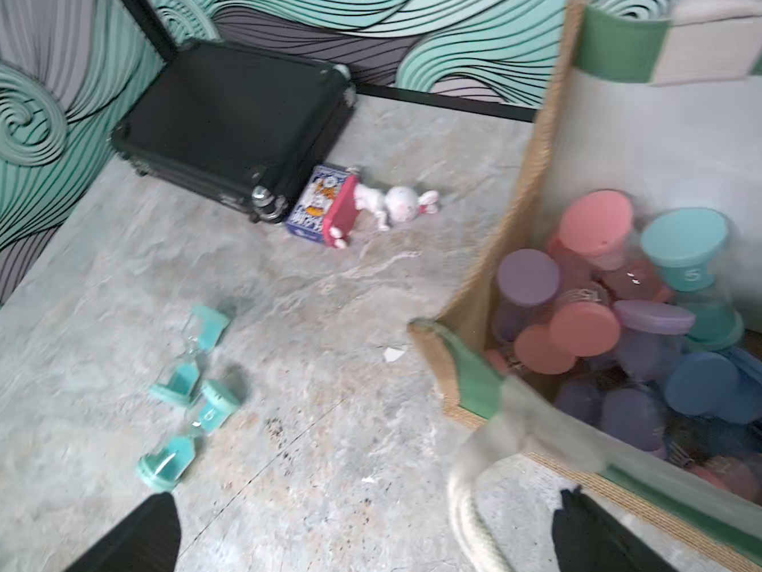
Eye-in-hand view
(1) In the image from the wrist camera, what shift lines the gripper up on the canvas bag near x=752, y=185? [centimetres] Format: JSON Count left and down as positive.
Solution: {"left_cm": -20.8, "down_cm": -4.7}
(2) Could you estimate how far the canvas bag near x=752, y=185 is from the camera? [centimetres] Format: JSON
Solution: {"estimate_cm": 20.4}
